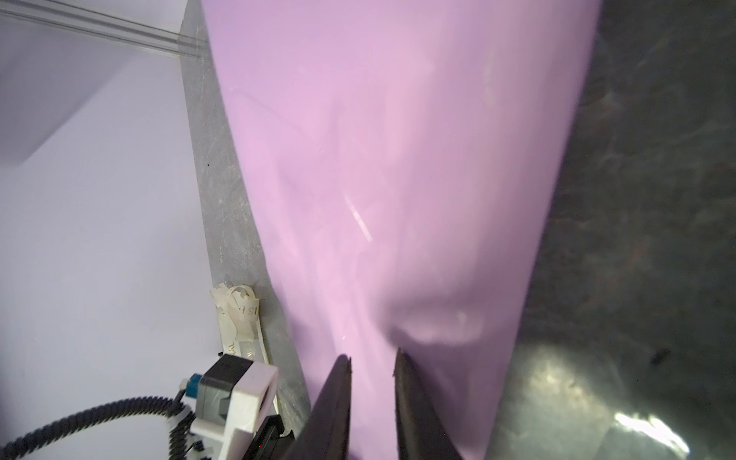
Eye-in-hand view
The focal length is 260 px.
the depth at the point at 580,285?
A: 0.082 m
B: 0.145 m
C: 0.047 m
A
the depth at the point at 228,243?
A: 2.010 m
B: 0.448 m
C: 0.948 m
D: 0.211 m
B
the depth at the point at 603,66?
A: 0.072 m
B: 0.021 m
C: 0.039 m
A
